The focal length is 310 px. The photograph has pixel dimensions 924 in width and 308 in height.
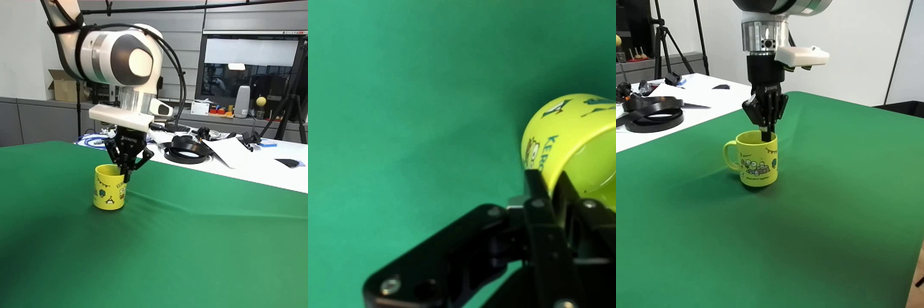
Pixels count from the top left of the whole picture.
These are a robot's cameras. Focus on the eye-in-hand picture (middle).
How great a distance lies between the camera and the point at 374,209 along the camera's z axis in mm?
254

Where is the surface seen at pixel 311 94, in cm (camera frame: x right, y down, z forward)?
(-10.5, -4.2, 23.3)

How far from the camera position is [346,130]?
240mm

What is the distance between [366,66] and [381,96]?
2.3cm

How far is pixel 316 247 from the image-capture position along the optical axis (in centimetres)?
26.2

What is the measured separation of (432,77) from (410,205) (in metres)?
0.10

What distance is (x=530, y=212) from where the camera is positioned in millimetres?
119

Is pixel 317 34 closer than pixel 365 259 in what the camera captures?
Yes

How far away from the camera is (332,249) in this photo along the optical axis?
0.26 meters

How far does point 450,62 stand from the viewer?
0.750 feet

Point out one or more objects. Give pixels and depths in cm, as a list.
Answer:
- mug [578,123]: 15.8 cm

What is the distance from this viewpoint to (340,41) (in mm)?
225

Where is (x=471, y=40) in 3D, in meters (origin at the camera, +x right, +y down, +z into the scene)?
(0.007, -0.081, 0.225)

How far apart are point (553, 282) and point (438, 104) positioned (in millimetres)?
179

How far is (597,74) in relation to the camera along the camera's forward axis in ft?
0.76

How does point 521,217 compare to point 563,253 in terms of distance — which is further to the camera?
point 521,217

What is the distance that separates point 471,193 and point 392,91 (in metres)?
0.10
